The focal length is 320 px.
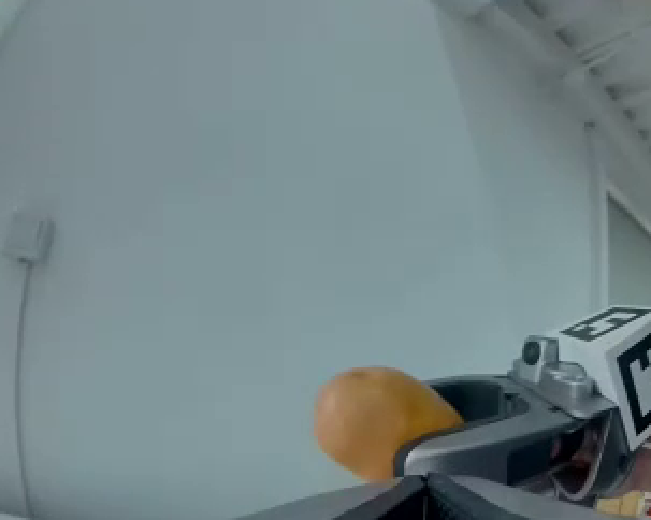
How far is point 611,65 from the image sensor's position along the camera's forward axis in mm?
1153

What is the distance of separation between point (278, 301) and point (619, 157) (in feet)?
6.802

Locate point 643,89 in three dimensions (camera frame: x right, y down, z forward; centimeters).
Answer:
(160.5, -103.1, 115.7)

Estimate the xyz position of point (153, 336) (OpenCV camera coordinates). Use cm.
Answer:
(-33.5, 13.6, 60.8)

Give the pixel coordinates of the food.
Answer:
(372, 415)

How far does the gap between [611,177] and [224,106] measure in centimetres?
215.5

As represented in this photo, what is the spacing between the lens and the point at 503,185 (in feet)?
3.287

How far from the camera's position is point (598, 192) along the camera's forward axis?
4.132 ft

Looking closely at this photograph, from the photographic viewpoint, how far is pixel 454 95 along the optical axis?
3.202ft

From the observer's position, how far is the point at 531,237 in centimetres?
102.2

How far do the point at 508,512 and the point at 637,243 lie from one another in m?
2.746

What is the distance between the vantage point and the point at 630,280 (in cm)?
160.4

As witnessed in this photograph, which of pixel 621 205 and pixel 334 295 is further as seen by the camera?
pixel 621 205

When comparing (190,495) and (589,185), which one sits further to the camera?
(589,185)

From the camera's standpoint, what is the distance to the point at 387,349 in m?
0.763

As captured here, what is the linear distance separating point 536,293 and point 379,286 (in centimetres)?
65.1

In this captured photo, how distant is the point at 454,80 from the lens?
98.6cm

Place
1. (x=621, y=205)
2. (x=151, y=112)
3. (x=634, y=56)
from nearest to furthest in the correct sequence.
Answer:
(x=151, y=112)
(x=634, y=56)
(x=621, y=205)
